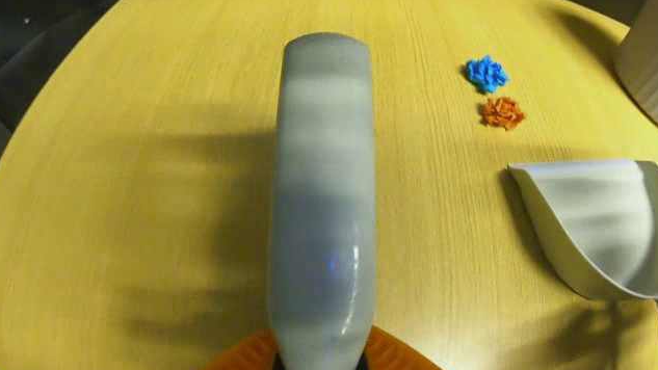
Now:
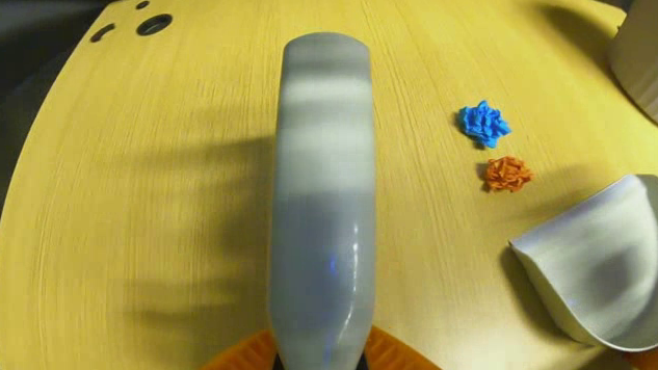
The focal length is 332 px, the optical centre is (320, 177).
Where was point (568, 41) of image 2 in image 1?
[578, 43]
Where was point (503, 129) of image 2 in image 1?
[503, 78]
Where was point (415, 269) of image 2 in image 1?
[413, 175]
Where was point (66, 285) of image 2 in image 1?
[77, 162]
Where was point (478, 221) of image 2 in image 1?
[476, 149]
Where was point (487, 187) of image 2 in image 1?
[484, 121]
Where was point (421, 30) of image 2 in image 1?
[444, 10]
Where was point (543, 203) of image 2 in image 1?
[536, 149]
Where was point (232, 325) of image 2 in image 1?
[232, 201]
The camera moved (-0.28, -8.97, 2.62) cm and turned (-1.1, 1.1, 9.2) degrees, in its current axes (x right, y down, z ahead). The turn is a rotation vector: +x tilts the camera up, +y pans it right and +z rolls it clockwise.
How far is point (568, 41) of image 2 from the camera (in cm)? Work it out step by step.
Same point in image 1: (578, 43)
Lens distortion: too large to triangulate
Depth: about 35.4 cm
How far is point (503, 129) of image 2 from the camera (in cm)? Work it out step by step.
Same point in image 1: (503, 78)
Lens distortion: too large to triangulate
Depth: about 25.5 cm
